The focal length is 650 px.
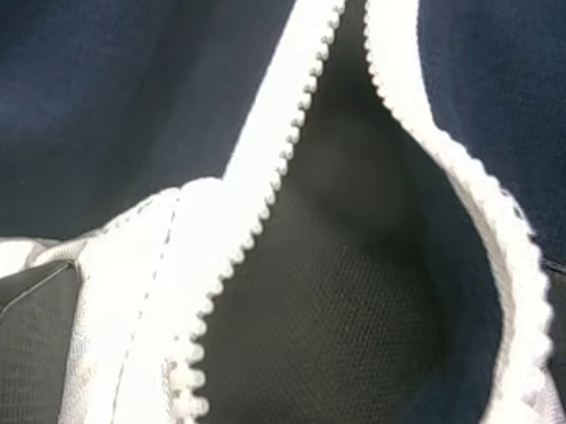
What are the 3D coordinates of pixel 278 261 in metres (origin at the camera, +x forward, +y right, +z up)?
(0.108, -0.001, -0.008)

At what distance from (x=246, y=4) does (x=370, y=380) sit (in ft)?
0.238

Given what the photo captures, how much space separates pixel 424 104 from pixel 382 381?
4.3 cm

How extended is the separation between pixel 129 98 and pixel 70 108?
1.1 cm

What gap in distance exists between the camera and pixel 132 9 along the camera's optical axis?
0.388ft

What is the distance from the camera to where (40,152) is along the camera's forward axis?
0.110 metres

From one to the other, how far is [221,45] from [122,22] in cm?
1.9

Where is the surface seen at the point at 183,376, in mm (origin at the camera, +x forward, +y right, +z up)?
(89, -14, -23)

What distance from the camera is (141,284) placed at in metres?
0.095

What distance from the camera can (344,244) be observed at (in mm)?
109

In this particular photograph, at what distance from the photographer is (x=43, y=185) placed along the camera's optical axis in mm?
111

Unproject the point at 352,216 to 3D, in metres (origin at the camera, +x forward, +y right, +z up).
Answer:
(0.111, 0.011, -0.001)

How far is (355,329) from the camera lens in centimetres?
10.3

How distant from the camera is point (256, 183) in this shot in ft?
0.344

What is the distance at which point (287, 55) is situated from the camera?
116 mm

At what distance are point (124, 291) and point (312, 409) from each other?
3.3cm

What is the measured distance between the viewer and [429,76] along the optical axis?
0.375 feet

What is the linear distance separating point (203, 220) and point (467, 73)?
0.053m
